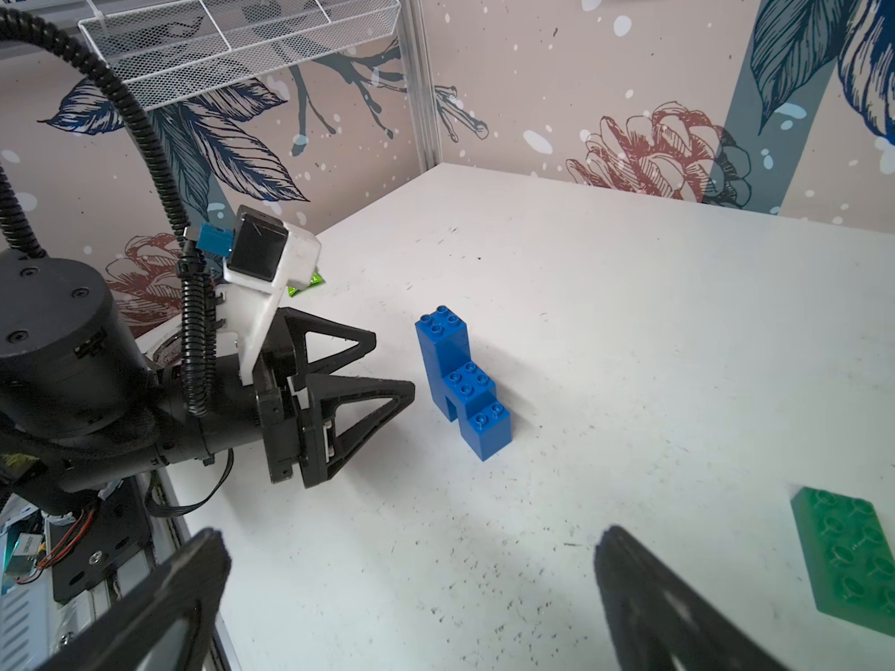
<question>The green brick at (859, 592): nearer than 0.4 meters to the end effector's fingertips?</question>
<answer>Yes.</answer>
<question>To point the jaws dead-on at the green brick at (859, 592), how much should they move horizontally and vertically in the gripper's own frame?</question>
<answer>0.240 meters to the right; 0.120 meters down.</answer>
